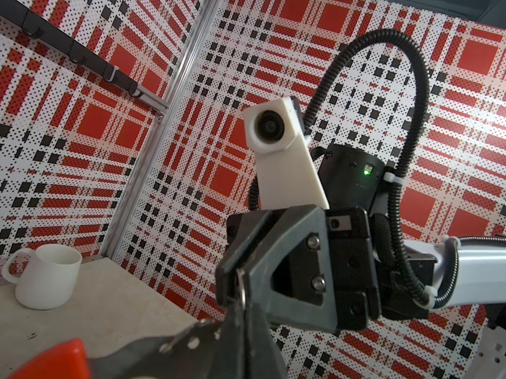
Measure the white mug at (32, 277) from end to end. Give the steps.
True span ≈ 13.9 cm
Edges: (2, 277), (77, 277)
Span in pixels = 77 − 2 = 75 px
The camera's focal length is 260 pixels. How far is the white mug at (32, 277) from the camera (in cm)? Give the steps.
Distance from the camera = focal length × true span / span in pixels = 260 × 13.9 / 75 = 48.2 cm
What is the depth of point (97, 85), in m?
0.588
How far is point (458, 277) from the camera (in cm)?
27.1
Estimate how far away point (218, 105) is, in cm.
79.1
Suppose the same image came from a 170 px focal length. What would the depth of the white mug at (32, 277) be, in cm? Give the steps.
Distance from the camera = focal length × true span / span in pixels = 170 × 13.9 / 75 = 31.5 cm
